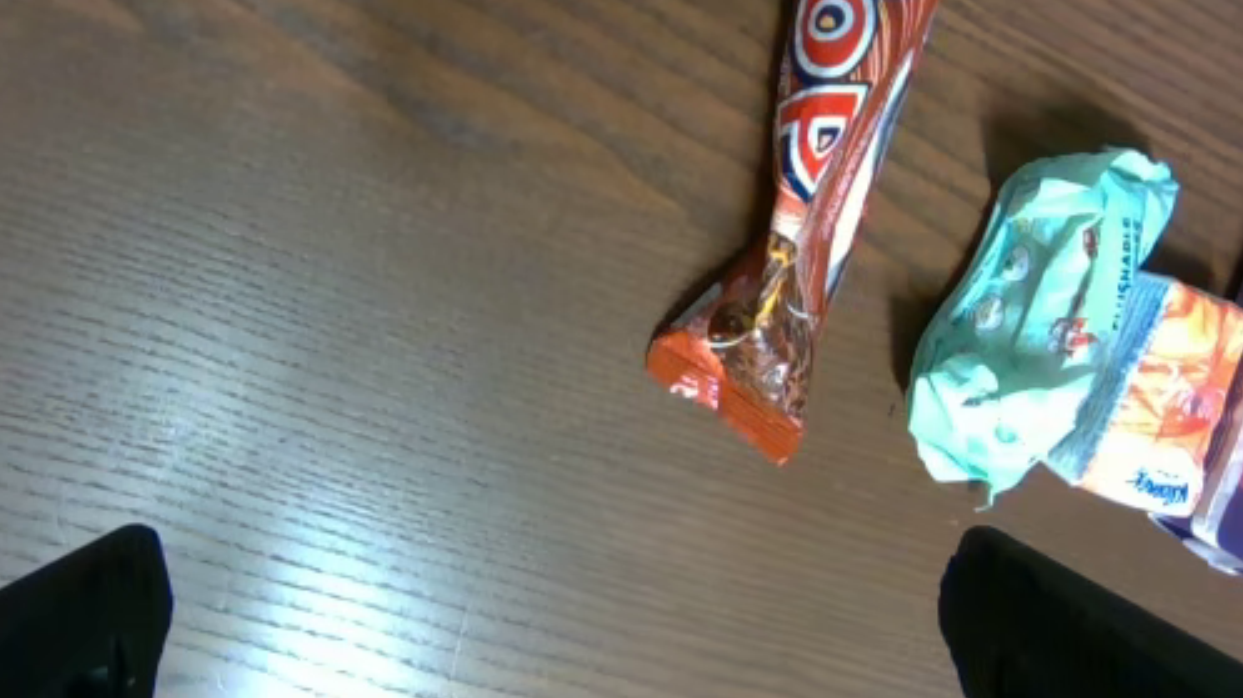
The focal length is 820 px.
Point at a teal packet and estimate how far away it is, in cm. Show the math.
Pixel: (1011, 354)
Edge pixels: (948, 482), (1114, 151)
Span in the image = √((1114 - 948)² + (482 - 151)²) = 370 px
True span ≈ 11.1 cm
Distance from the camera = focal length × true span / span in the image = 820 × 11.1 / 370 = 24.6 cm
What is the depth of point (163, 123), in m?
0.22
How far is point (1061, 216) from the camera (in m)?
0.24
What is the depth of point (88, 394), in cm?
23.1
